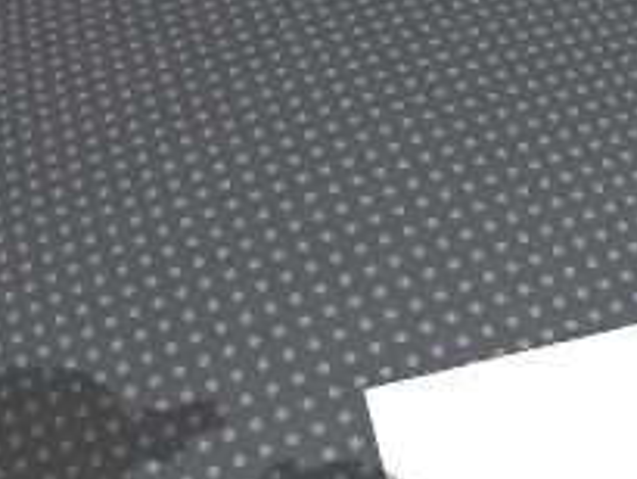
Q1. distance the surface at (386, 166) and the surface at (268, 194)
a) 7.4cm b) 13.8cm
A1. a)

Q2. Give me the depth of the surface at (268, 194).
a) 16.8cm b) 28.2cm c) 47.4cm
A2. c)

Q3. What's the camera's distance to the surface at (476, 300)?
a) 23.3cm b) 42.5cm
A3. b)

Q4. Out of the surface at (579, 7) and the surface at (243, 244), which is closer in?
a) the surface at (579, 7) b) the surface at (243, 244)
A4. b)

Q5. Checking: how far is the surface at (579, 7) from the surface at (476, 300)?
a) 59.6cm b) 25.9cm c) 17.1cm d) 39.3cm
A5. b)

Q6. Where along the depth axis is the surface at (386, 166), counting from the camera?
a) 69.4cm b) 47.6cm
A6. b)

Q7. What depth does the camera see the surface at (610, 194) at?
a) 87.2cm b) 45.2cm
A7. b)

